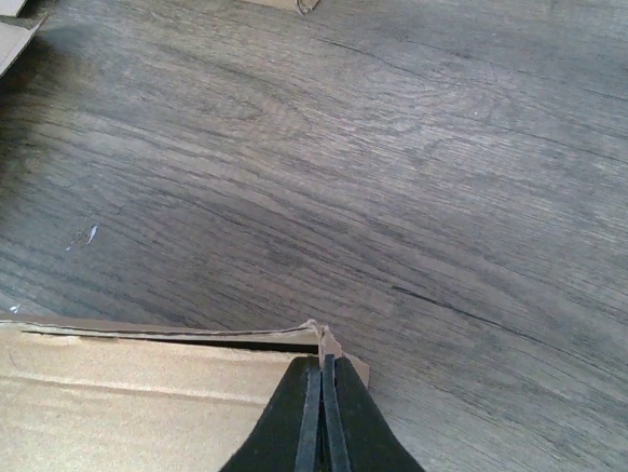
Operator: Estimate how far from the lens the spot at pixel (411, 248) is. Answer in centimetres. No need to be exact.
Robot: 23 cm from the camera.
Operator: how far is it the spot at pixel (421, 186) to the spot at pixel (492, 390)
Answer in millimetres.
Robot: Roughly 113 mm.
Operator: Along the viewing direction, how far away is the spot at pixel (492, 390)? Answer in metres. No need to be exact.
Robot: The depth is 0.20 m.
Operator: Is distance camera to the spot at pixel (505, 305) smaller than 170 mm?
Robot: No
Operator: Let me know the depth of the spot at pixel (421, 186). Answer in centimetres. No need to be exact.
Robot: Close to 24 cm.
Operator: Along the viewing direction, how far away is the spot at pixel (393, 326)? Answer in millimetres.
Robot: About 219 mm.
